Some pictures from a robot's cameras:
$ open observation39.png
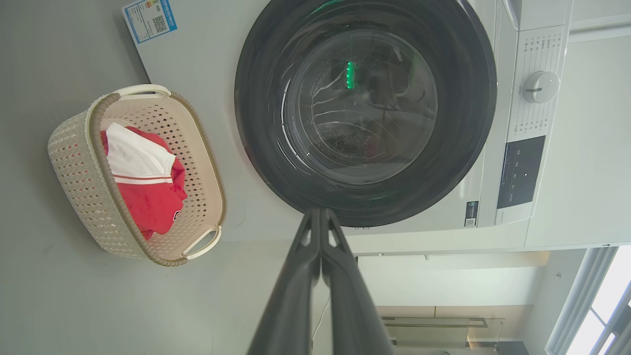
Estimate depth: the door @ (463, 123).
0.453 meters
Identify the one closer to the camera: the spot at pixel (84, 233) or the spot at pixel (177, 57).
the spot at pixel (84, 233)
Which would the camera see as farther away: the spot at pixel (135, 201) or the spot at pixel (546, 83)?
the spot at pixel (546, 83)
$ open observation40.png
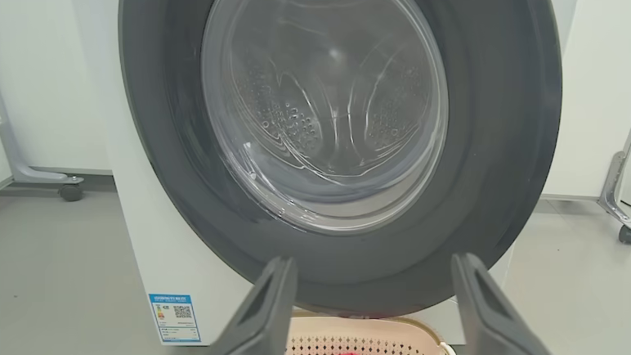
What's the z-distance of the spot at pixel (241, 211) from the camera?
0.556 meters
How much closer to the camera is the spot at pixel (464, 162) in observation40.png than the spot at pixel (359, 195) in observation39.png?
0.180 meters
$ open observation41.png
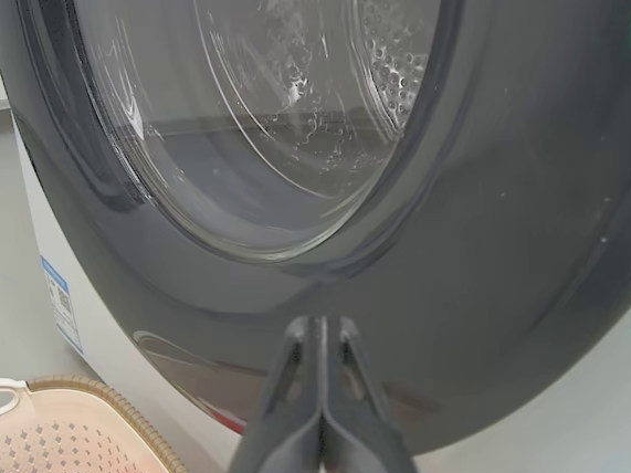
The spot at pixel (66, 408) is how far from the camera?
0.439 meters
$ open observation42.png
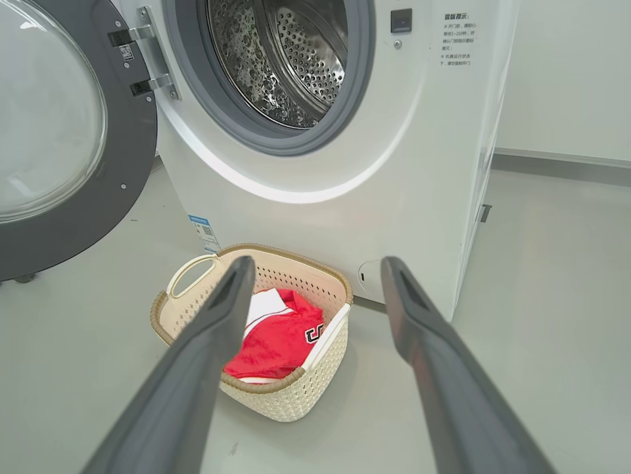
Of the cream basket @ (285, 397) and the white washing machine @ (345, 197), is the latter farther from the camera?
yes
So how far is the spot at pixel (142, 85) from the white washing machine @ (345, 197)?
0.393 meters
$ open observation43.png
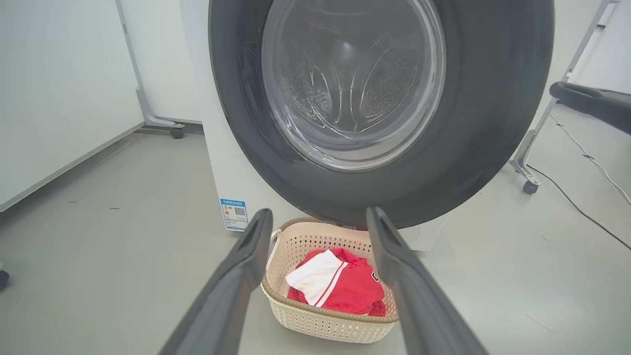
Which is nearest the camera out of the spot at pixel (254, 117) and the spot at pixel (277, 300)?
the spot at pixel (277, 300)
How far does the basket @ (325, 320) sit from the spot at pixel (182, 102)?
1.045 meters
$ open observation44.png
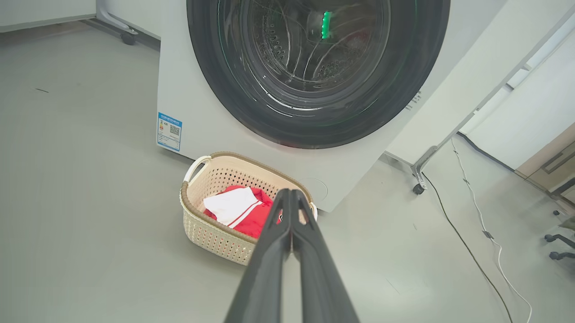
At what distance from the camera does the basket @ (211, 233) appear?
0.436 meters
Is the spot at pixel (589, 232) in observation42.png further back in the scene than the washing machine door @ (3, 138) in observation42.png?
yes
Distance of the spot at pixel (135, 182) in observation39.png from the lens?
0.395 meters
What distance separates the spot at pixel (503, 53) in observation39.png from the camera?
0.432 meters
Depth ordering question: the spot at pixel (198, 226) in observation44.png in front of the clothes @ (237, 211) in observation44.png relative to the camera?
yes
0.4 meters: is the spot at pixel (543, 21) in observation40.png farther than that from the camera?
no
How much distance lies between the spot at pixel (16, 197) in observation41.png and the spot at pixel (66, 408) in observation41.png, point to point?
0.752 meters
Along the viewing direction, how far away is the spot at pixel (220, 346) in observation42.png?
0.081 meters
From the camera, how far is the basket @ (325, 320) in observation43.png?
0.414 meters
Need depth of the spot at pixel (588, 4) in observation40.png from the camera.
0.999 meters
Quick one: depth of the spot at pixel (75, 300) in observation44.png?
0.318 meters
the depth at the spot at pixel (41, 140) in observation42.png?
0.432 meters
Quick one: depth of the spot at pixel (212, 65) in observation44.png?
0.473 meters
